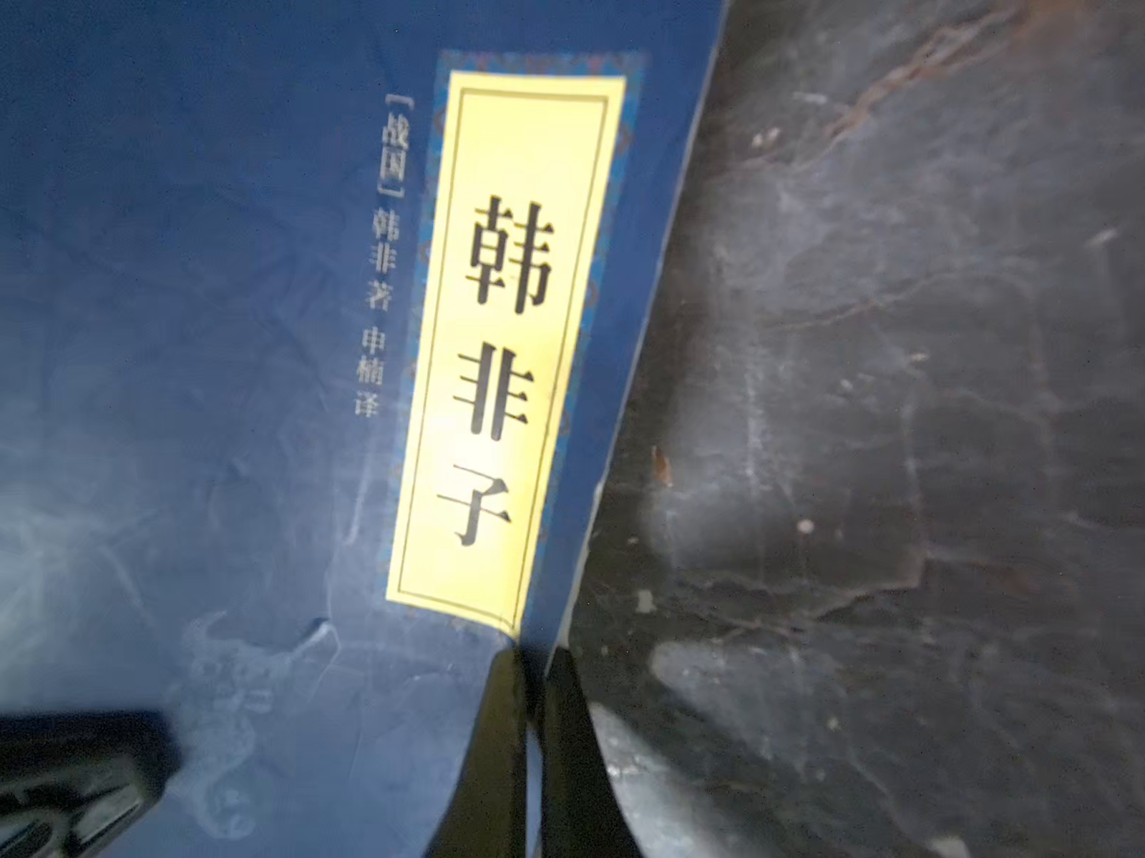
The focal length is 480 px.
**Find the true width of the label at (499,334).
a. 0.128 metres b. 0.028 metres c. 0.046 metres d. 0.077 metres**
b

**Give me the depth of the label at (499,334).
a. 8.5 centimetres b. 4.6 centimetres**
a

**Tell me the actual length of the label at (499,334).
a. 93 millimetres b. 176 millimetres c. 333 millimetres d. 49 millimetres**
a

